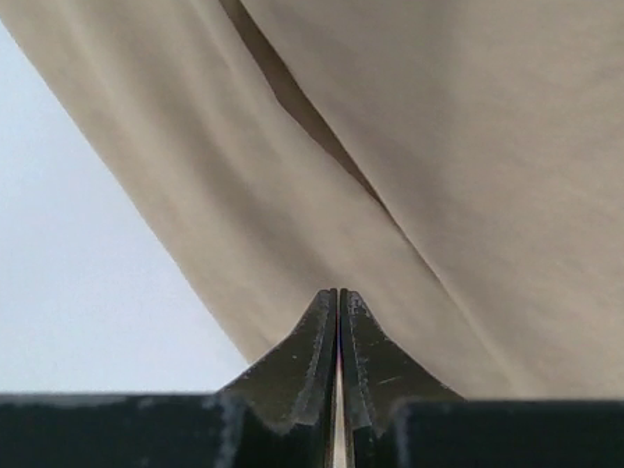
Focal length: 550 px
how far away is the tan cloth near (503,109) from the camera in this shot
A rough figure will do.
20 cm
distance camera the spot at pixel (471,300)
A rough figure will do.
22 cm
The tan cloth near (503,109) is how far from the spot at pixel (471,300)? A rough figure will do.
8 cm
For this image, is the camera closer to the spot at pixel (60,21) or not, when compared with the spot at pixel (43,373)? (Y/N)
Y
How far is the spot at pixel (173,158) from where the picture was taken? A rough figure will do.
24 cm
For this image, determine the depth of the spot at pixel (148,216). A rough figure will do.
26 cm
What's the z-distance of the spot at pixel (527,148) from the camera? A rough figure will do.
20 cm
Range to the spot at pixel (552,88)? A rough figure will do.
19 cm
